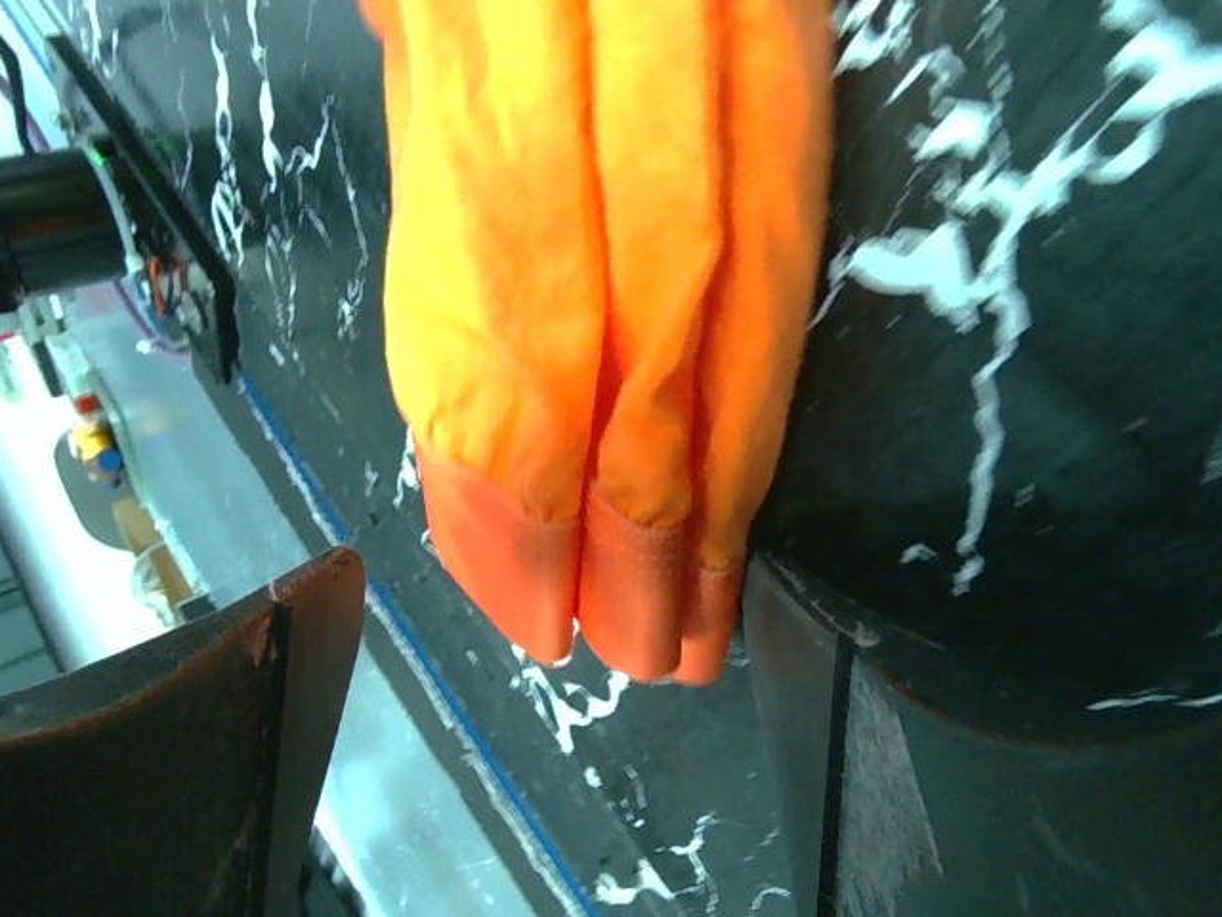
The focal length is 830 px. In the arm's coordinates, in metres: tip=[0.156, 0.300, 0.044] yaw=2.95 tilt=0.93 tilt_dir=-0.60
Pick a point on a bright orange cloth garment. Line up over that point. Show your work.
Bright orange cloth garment: at (611, 125)
Spot straight below the gripper: (549, 564)
Offset right in the picture ≈ 0.008 m
Offset up in the picture ≈ 0.075 m
Picture right, in the arm's axes = (cos(yaw), sin(yaw)) = (cos(2.95), sin(2.95)) = (-0.982, 0.190)
Picture up, in the arm's axes = (-sin(yaw), cos(yaw)) = (-0.190, -0.982)
Move = offset right × picture right + offset up × picture up = 0.008 × (-0.982, 0.190) + 0.075 × (-0.190, -0.982) = (-0.022, -0.072) m
Goal = tip + move = (0.156, 0.300) + (-0.022, -0.072) = (0.134, 0.228) m
Distance to move = √((-0.022)² + (-0.072)²) = 0.075 m
Lined up to begin with (within 0.02 m)? 0.075 ≥ 0.02, so no
